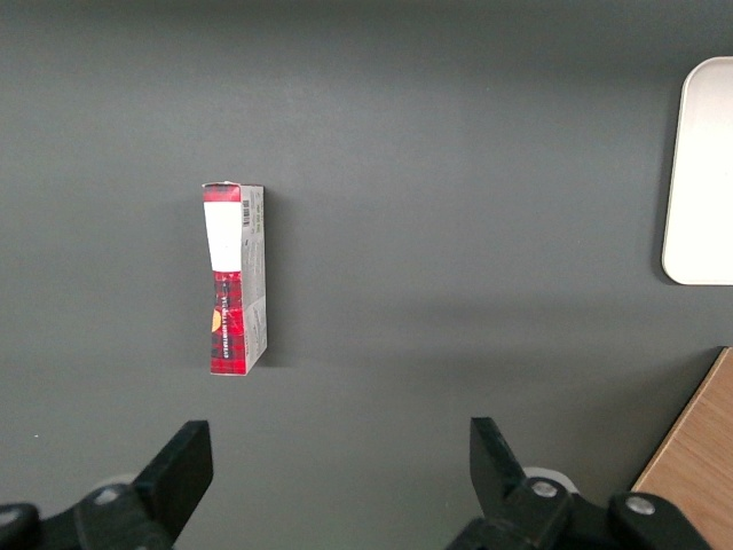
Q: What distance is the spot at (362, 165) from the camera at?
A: ~52.2 cm.
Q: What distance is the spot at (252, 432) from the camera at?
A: ~58.3 cm.
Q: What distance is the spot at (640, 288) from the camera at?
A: ~55.0 cm.
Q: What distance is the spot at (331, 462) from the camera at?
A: ~59.2 cm.
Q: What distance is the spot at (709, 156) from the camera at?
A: ~51.7 cm.
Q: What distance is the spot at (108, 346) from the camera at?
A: ~55.9 cm.
